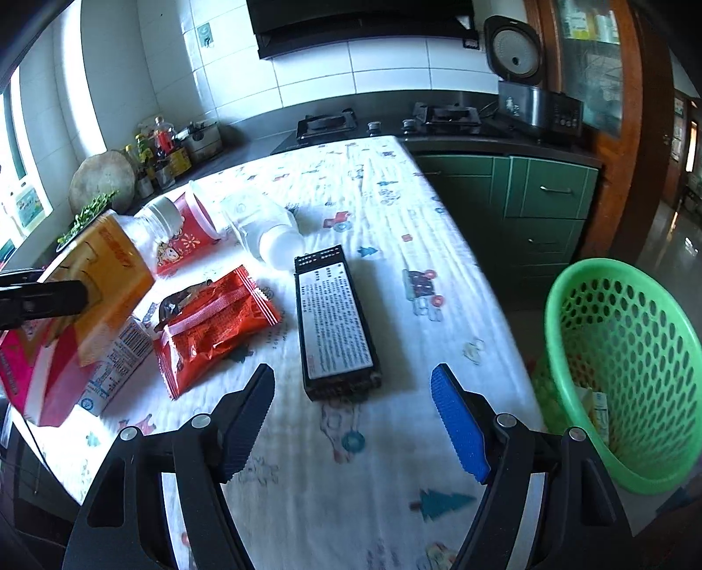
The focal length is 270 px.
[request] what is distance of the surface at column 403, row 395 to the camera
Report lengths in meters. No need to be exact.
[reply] 0.15 m
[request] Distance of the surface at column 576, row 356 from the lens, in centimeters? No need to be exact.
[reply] 29 cm
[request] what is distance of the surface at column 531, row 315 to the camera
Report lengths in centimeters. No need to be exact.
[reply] 101 cm
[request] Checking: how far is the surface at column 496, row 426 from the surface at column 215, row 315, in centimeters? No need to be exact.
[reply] 21 cm
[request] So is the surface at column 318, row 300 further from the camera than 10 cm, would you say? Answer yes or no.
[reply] yes
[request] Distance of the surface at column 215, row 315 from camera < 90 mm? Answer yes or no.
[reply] no
